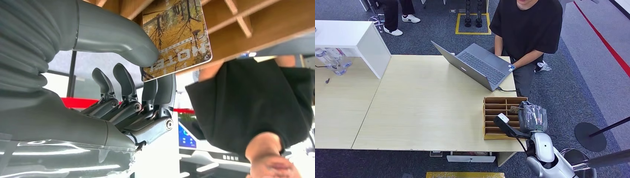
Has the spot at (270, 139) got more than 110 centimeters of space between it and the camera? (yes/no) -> No
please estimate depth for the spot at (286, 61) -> 62.5 centimeters, roughly.
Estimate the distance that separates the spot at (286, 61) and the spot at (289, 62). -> Somewhere around 0.9 centimeters.
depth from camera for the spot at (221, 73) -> Estimated at 68.7 centimeters.
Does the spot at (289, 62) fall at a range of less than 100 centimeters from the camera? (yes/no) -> Yes
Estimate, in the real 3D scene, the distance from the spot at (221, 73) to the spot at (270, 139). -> Around 30.6 centimeters.
